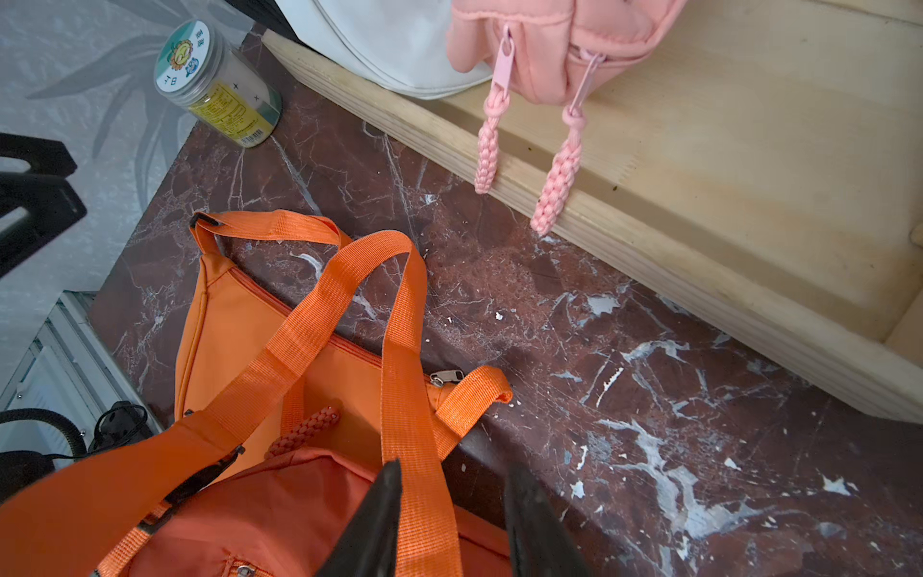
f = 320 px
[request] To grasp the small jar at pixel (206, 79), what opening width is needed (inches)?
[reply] 3.0 in
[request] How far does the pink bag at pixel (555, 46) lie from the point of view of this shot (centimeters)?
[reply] 14.7 cm
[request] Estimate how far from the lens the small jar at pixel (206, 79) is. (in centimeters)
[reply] 31.5 cm
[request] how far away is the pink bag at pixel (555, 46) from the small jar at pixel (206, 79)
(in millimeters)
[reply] 343 mm
